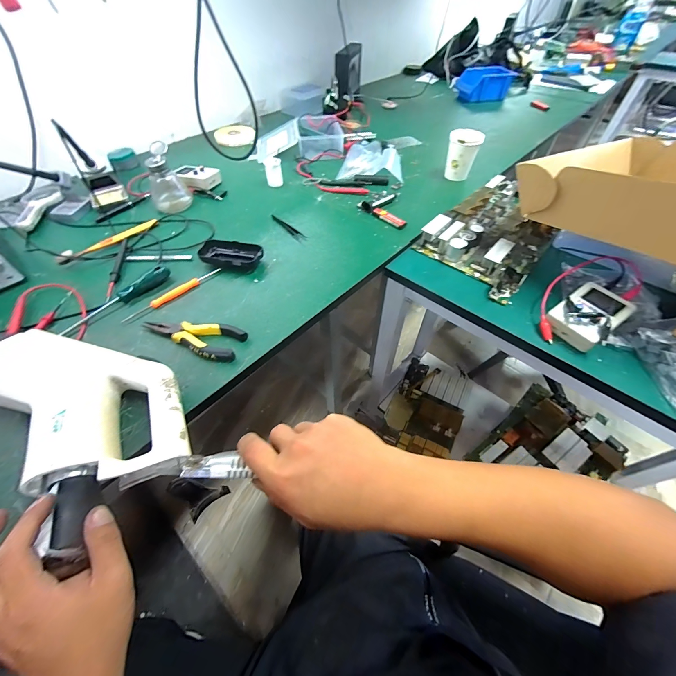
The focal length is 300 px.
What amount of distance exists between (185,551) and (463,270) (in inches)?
43.47

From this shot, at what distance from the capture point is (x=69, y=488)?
26.9 centimetres

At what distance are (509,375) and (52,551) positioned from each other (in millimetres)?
1457

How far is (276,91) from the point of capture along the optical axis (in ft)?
3.382

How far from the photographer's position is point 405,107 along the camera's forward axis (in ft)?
3.771

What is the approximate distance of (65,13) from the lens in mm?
399

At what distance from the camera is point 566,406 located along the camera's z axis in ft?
2.797

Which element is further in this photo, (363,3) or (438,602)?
(363,3)

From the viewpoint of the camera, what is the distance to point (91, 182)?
25.76 inches

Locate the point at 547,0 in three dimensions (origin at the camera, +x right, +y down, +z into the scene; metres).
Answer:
(0.988, -1.593, 1.416)

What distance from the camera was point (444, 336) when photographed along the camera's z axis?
4.703ft

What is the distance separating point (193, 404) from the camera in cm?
36.7

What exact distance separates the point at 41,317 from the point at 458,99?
1539mm

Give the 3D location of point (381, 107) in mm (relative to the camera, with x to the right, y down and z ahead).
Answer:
(161, -857, 1117)

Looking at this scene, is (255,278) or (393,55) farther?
(393,55)

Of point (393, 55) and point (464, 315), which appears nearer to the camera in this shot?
point (464, 315)

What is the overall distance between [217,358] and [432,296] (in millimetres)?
355

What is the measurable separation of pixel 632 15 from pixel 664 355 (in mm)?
2425

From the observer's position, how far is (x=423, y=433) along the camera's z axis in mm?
926

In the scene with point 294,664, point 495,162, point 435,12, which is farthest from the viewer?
point 435,12

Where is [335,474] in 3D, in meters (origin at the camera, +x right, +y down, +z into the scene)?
(-0.002, 0.099, 0.217)

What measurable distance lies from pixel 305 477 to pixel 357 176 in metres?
0.709

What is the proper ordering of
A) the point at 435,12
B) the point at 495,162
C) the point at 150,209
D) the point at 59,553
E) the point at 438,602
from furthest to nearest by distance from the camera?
1. the point at 435,12
2. the point at 495,162
3. the point at 150,209
4. the point at 438,602
5. the point at 59,553
